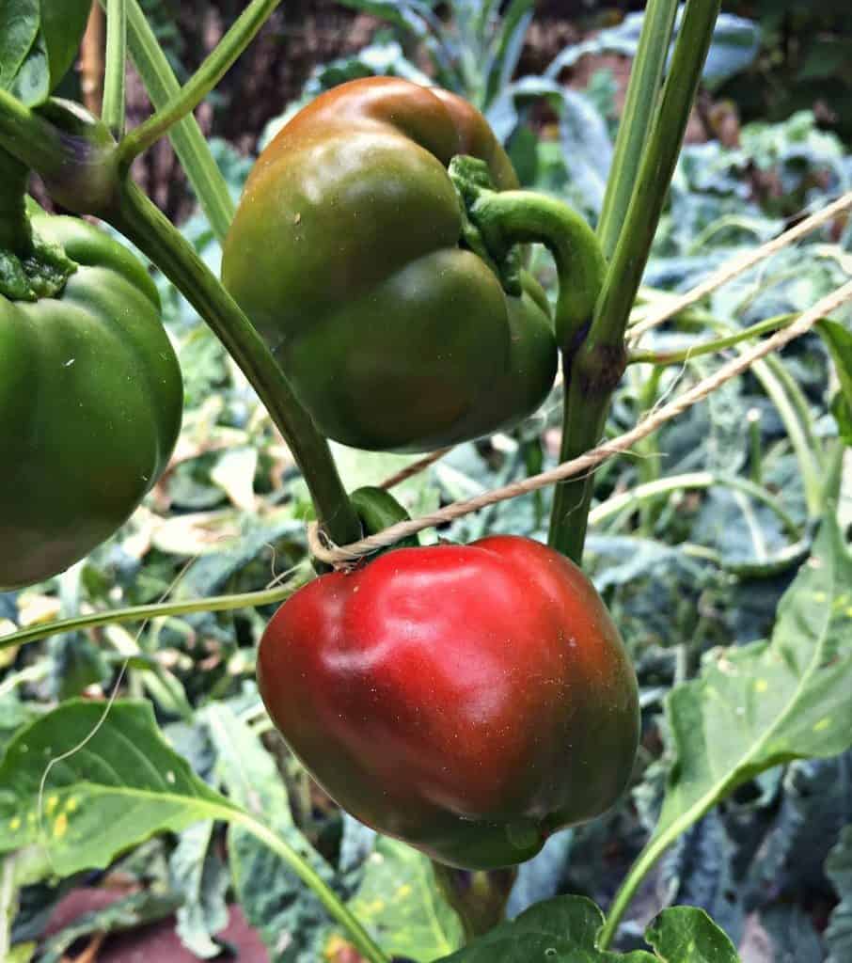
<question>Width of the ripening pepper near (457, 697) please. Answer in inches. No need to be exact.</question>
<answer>The ripening pepper near (457, 697): about 3 in.</answer>
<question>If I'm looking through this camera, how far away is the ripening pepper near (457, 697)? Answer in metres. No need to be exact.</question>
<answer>I'd say 0.31 m.</answer>
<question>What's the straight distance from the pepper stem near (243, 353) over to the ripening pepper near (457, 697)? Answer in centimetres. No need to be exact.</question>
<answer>Roughly 8 cm in a straight line.</answer>
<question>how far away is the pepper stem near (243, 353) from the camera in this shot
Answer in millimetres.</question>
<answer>292 mm.</answer>
